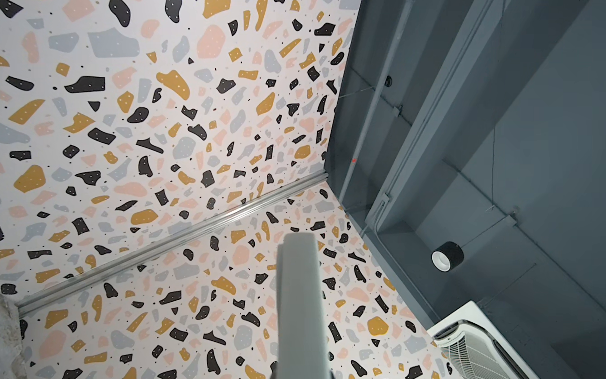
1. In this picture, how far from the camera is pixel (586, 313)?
2.25 m
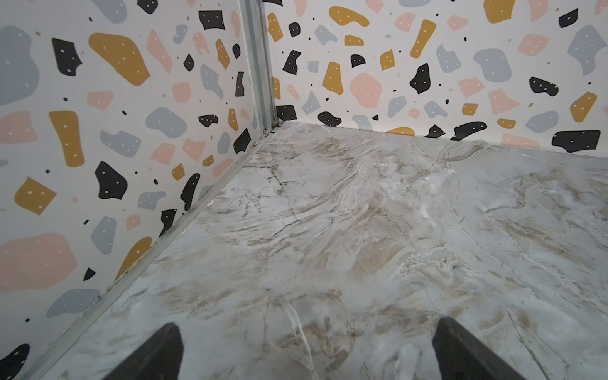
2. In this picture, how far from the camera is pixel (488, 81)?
0.40 m
